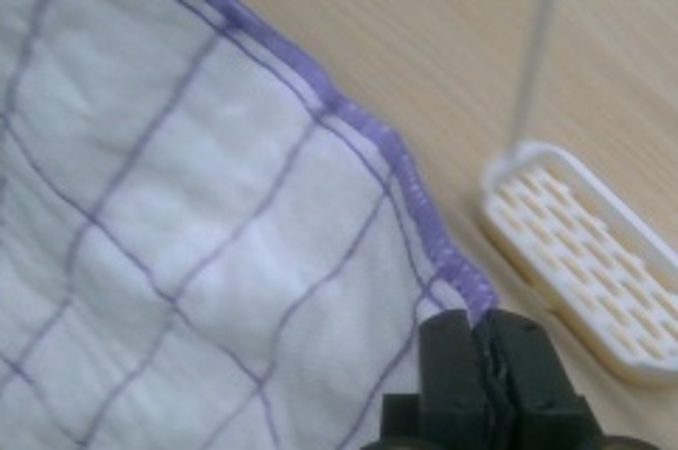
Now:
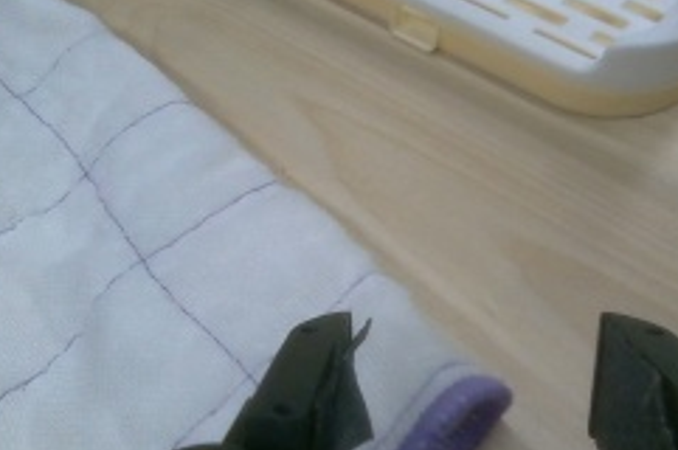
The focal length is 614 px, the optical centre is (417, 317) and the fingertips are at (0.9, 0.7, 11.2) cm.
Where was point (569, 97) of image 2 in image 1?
[617, 369]
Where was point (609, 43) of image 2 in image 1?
[646, 351]
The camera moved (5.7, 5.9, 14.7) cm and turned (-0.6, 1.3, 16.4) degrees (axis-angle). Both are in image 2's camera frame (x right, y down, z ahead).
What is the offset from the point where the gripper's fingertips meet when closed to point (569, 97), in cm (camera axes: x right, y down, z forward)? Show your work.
In image 1: (617, 369)
Lens distortion: small
With the camera's turn undone = (617, 369) rotated by (0.6, -1.3, -16.4) degrees = (607, 306)
Disparity in y = 306 - 97 = 209 px
Pixels from centre = 306 - 317 = -11 px
Depth = (focal length * move down - pixels from centre * move ahead) / disparity = (614 * 5.9 - (-11) * 14.7) / 209 = (3622.6 - (-161.7)) / 209 = 3784.3 / 209 = 18.1 cm
Right of the camera = (x - centre x) * depth / focal length = (569 - 417) * 18.1 / 614 = 4.5 cm
Down from the camera = (y - centre y) * depth / focal length = (97 - 317) * 18.1 / 614 = -6.5 cm
From the fingertips = (right, down, depth) - fingertips = (4.5, -6.5, 18.1) - (0.9, 0.7, 11.2) = (3.6, -7.2, 6.9) cm
Between the fingers? no
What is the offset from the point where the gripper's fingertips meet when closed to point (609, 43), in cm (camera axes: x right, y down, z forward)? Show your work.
In image 1: (646, 351)
Lens distortion: small
With the camera's turn undone = (646, 351) rotated by (0.6, -1.3, -16.4) degrees = (630, 281)
Disparity in y = 281 - 43 = 238 px
Pixels from centre = 281 - 317 = -36 px
Depth = (focal length * move down - pixels from centre * move ahead) / disparity = (614 * 5.9 - (-36) * 14.7) / 238 = (3622.6 - (-529.2)) / 238 = 4151.8 / 238 = 17.4 cm
Right of the camera = (x - centre x) * depth / focal length = (609 - 417) * 17.4 / 614 = 5.4 cm
Down from the camera = (y - centre y) * depth / focal length = (43 - 317) * 17.4 / 614 = -7.8 cm
From the fingertips = (right, down, depth) - fingertips = (5.4, -7.8, 17.4) - (0.9, 0.7, 11.2) = (4.5, -8.5, 6.2) cm
Between the fingers? no
